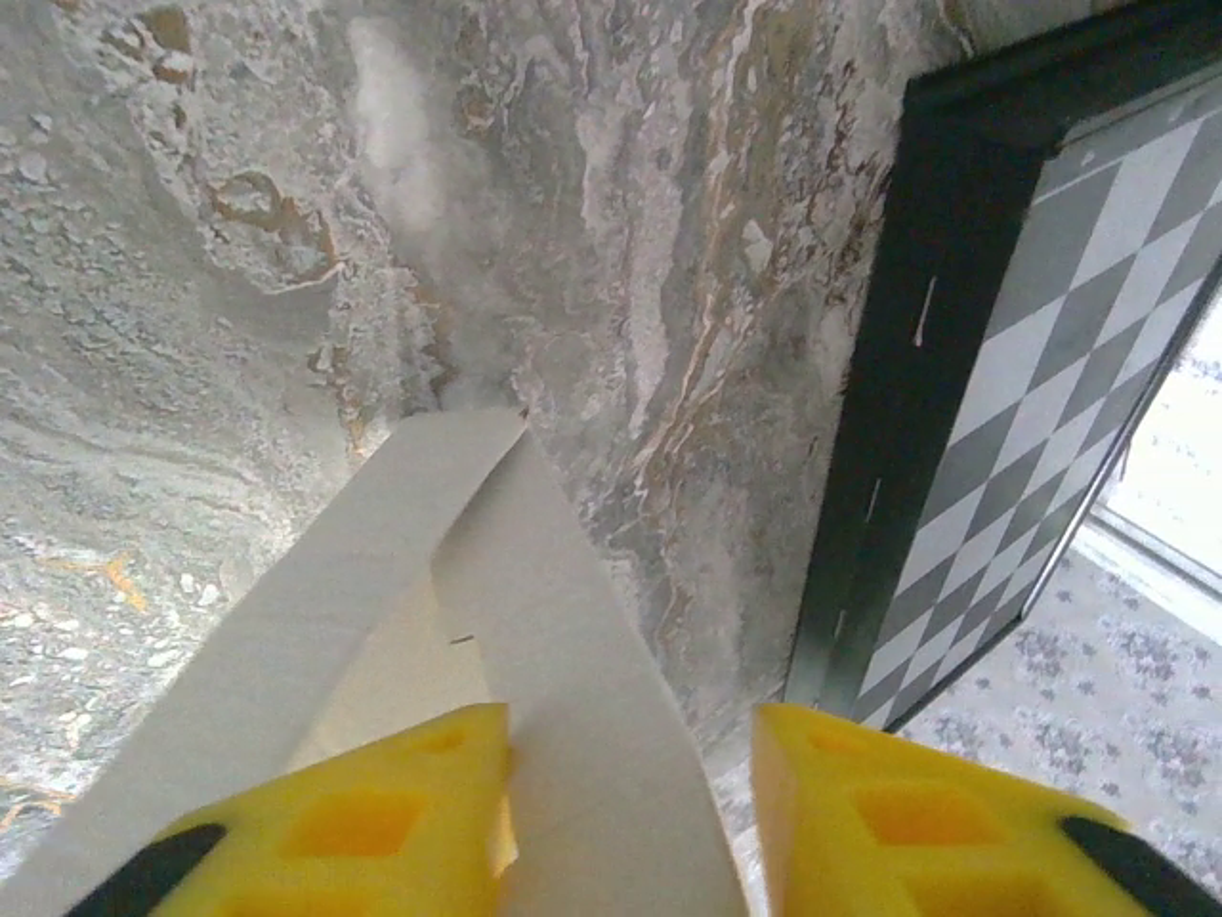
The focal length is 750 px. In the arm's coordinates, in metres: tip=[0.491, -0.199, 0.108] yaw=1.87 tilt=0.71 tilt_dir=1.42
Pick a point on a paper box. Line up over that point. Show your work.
Paper box: at (447, 583)
Spot straight below the gripper: (582, 683)
Error right in the image ~ -0.005 m
Error up in the image ~ -0.004 m
Image right, in the arm's axes = (cos(yaw), sin(yaw)) = (cos(1.87), sin(1.87)) = (-0.295, 0.956)
Image up, in the arm's axes = (-sin(yaw), cos(yaw)) = (-0.956, -0.295)
Move = error right * image right + error up * image up = -0.005 * (-0.295, 0.956) + (-0.004) * (-0.956, -0.295) = (0.005, -0.004) m
Goal = tip + move = (0.491, -0.199) + (0.005, -0.004) = (0.496, -0.203) m
Distance to move = sqrt(0.005**2 + (-0.004)**2) = 0.006 m
Already lined up (within 0.02 m)? 0.006 < 0.02, so yes
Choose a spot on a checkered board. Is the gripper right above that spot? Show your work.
Checkered board: at (1117, 249)
Spot straight below the gripper: (582, 683)
Error right in the image ~ 0.216 m
Error up in the image ~ -0.016 m (measured parallel to the ground, though from here the point appears above the landing spot)
Image right, in the arm's axes = (cos(yaw), sin(yaw)) = (cos(1.87), sin(1.87)) = (-0.295, 0.956)
Image up, in the arm's axes = (-sin(yaw), cos(yaw)) = (-0.956, -0.295)
Move = error right * image right + error up * image up = 0.216 * (-0.295, 0.956) + (-0.016) * (-0.956, -0.295) = (-0.048, 0.211) m
Goal = tip + move = (0.491, -0.199) + (-0.048, 0.211) = (0.443, 0.012) m
Distance to move = sqrt((-0.048)**2 + 0.211**2) = 0.216 m
Lined up (within 0.02 m)? 0.216 >= 0.02, so no
